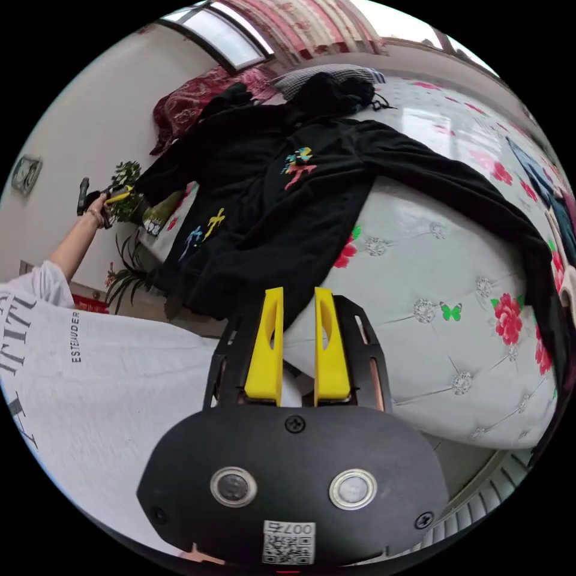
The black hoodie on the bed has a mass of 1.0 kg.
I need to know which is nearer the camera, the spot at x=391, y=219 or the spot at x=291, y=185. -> spot at x=391, y=219
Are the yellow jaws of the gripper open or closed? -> Open, with a gap between them
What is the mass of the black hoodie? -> The black hoodie has a mass of 1.0 kg.
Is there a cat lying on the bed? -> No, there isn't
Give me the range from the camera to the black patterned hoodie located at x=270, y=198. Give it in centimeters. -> 37.4
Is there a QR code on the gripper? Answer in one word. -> Yes
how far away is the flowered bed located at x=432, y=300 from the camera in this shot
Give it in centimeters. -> 18.8
